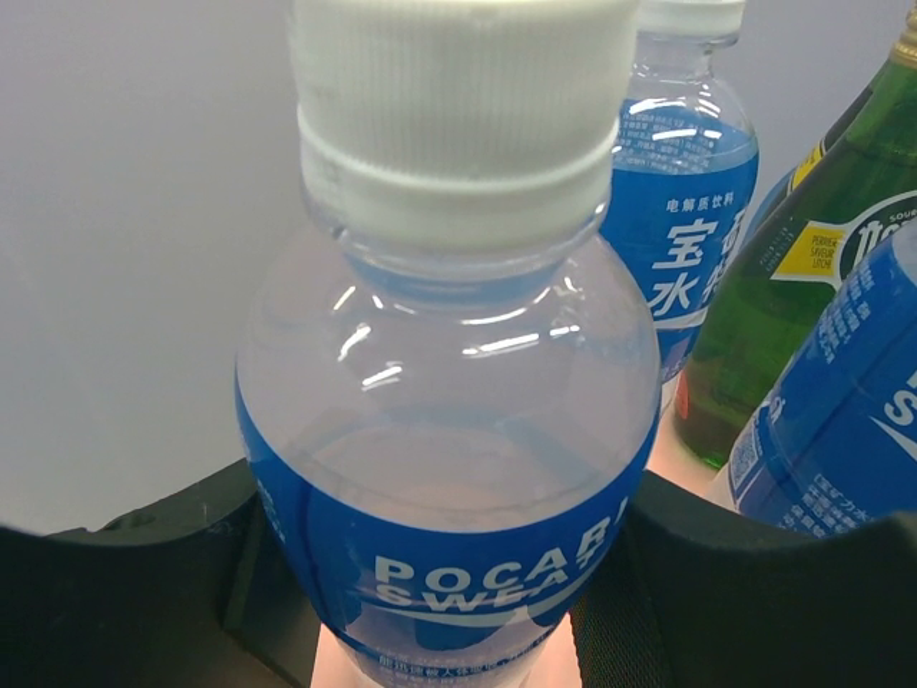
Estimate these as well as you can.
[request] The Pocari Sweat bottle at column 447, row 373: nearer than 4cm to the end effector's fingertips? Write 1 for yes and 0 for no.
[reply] 0
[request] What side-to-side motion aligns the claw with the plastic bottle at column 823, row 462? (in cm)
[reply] 7.6 right
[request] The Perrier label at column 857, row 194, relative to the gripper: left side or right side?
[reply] right
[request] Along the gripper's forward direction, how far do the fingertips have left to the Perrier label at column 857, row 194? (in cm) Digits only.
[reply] 7.7
